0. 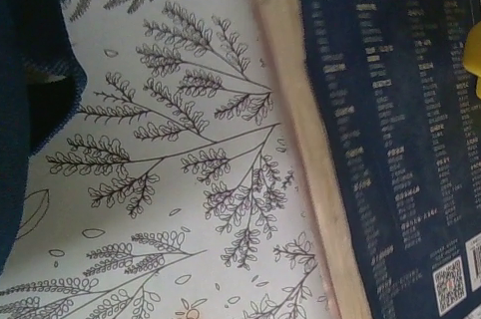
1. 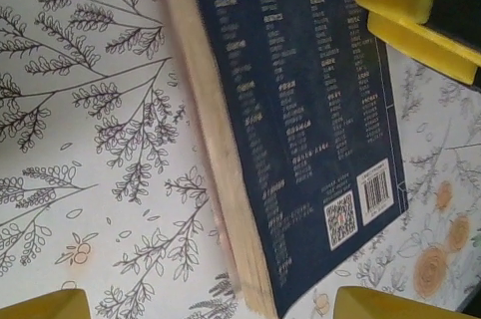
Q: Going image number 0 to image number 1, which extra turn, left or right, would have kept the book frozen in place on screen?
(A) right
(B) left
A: (B)
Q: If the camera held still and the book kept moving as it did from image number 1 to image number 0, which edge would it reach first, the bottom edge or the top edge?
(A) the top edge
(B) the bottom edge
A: (B)
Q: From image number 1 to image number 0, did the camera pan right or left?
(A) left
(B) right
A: (A)
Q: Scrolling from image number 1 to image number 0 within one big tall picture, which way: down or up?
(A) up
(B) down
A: (A)
